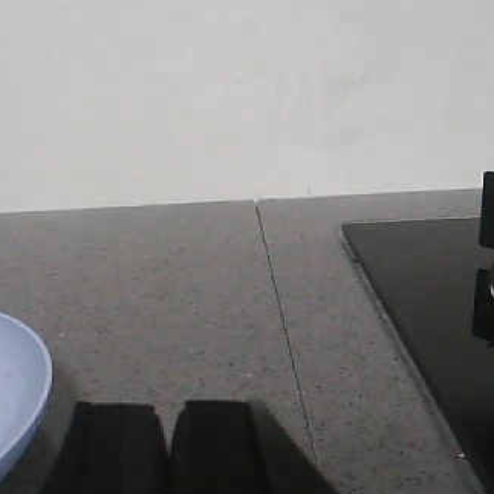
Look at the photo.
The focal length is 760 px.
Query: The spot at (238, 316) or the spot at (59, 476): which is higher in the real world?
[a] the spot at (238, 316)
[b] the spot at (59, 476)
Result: [b]
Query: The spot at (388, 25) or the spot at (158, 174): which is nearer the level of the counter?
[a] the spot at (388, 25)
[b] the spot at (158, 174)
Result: [b]
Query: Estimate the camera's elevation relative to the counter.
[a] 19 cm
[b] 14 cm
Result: [a]
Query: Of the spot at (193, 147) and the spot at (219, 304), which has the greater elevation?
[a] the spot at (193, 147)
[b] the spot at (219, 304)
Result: [a]
